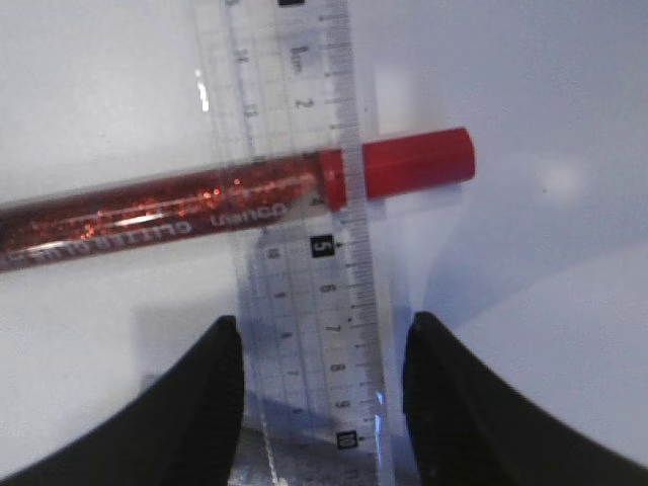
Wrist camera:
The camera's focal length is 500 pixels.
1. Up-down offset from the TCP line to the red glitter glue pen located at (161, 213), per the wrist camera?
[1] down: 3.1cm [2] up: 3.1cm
[2]
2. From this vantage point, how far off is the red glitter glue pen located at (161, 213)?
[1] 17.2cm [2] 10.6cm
[2]
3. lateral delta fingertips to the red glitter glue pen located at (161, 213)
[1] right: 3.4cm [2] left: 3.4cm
[2]
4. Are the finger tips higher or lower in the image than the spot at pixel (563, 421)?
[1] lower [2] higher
[2]
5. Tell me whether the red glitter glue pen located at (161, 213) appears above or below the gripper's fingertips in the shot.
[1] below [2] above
[2]
